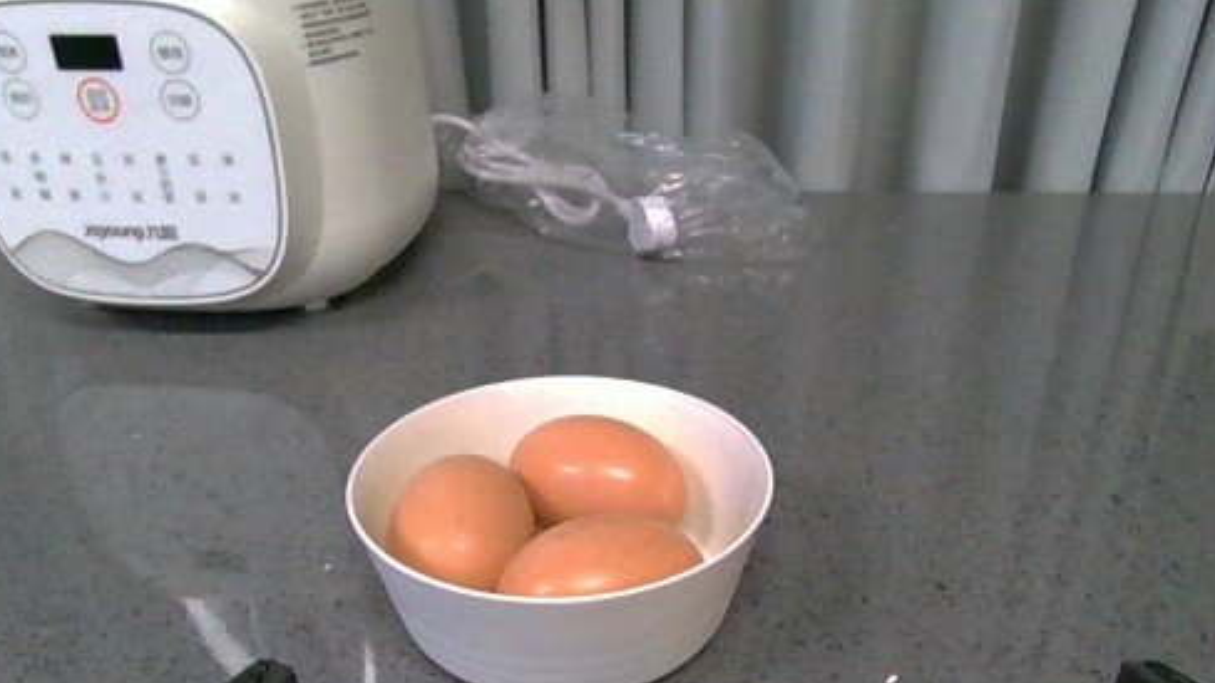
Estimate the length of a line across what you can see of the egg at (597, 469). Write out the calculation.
Physical span ≈ 5.2 cm
Endpoints: (513, 471), (684, 468)
Span in pixels = √((684 - 513)² + (471 - 468)²) = 171 px
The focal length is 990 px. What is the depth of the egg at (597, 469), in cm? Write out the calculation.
Depth = focal length × physical span / span in pixels = 990 × 5.2 / 171 = 30.1 cm
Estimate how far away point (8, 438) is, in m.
0.39
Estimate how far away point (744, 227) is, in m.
0.56
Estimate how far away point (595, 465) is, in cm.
29.2
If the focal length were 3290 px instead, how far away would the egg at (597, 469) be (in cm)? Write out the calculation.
Depth = focal length × physical span / span in pixels = 3290 × 5.2 / 171 = 100.0 cm
